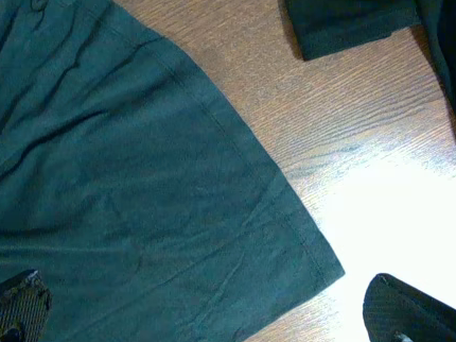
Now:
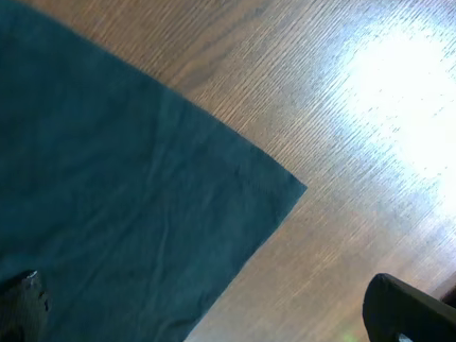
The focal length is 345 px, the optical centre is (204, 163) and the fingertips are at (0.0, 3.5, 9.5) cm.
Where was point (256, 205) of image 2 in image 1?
[306, 272]
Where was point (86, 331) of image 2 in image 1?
[144, 321]
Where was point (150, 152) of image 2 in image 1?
[253, 205]
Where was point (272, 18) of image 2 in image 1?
[357, 155]
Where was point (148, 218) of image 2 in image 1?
[231, 250]
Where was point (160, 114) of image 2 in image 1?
[270, 185]
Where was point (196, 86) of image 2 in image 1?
[297, 177]
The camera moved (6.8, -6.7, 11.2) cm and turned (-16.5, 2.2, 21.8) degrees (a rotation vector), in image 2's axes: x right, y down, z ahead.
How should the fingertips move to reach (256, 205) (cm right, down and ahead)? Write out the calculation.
Match in image 1: (306, 272)
Lens distortion: small
With the camera's turn undone = (306, 272) rotated by (16.5, -2.2, -21.8) degrees = (302, 130)
Shift in y = 130 - 205 = -75 px
Pixels from centre = 130 - 163 = -33 px
Depth = (focal length · move down - pixels from centre · move ahead) / shift = (345 · (-6.7) - (-33) · 11.2) / (-75) = (-2311.5 - (-369.6)) / (-75) = -1941.9 / (-75) = 25.9 cm
Right of the camera = (x - centre x) · depth / focal length = (256 - 204) · 25.9 / 345 = 3.9 cm
Down from the camera = (y - centre y) · depth / focal length = (205 - 163) · 25.9 / 345 = 3.2 cm
From the fingertips = (right, down, depth) - fingertips = (3.9, 3.2, 25.9) - (0.0, 3.5, 9.5) = (3.9, -0.3, 16.4) cm
Between the fingers? no
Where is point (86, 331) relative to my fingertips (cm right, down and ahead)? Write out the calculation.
Match in image 1: (144, 321)
Lens distortion: small
With the camera's turn undone = (144, 321) rotated by (16.5, -2.2, -21.8) degrees = (177, 227)
Shift in y = 227 - 331 = -104 px
Pixels from centre = 227 - 163 = 64 px
Depth = (focal length · move down - pixels from centre · move ahead) / shift = (345 · (-6.7) - 64 · 11.2) / (-104) = (-2311.5 - 716.8) / (-104) = -3028.3 / (-104) = 29.1 cm
Right of the camera ≈ -10.1 cm
Down from the camera ≈ 14.3 cm
From the fingertips = (right, down, depth) - fingertips = (-10.1, 14.3, 29.1) - (0.0, 3.5, 9.5) = (-10.1, 10.8, 19.6) cm
Between the fingers? no
